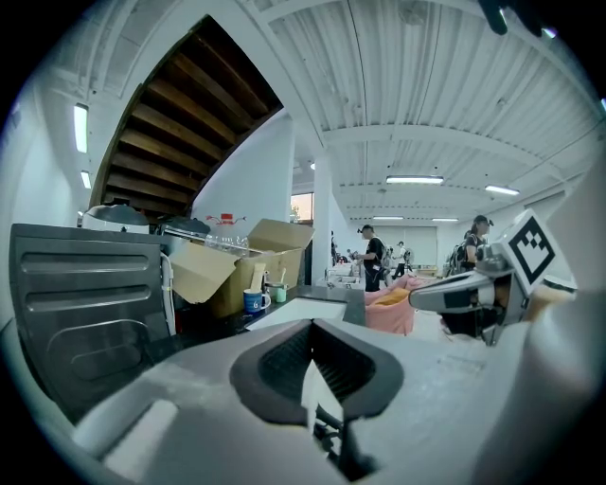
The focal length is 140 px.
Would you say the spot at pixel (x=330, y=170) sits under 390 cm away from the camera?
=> yes
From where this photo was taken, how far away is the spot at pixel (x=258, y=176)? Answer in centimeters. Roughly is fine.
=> I'd say 144 cm.
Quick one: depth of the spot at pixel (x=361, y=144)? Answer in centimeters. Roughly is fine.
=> Looks like 195 cm.
